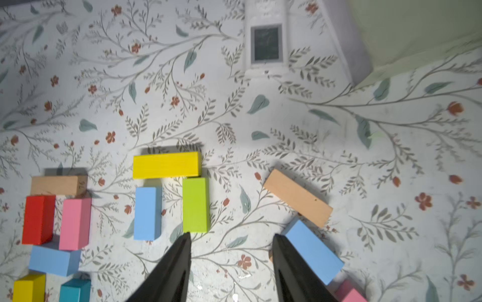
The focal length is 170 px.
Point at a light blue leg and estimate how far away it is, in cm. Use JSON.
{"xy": [146, 213], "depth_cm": 21.2}
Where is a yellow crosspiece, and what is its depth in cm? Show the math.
Position in the image: (166, 164)
Edges: (133, 166), (201, 163)
Span in the image = sqrt((201 - 133)^2 + (166 - 163)^2) = 68 px
Actual span: about 9.2 cm
Depth = focal length * actual span / span in the image = 170 * 9.2 / 68 = 23.0 cm
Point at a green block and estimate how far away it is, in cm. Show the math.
Position in the image: (196, 205)
Edges: (182, 205), (209, 205)
Span in the image = 209 - 182 = 27 px
Actual span: about 3.3 cm
Depth = focal length * actual span / span in the image = 170 * 3.3 / 27 = 20.8 cm
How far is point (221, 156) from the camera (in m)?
0.223
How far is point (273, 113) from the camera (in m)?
0.220
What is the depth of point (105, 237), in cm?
23.1
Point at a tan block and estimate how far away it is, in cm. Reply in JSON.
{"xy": [297, 197], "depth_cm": 19.2}
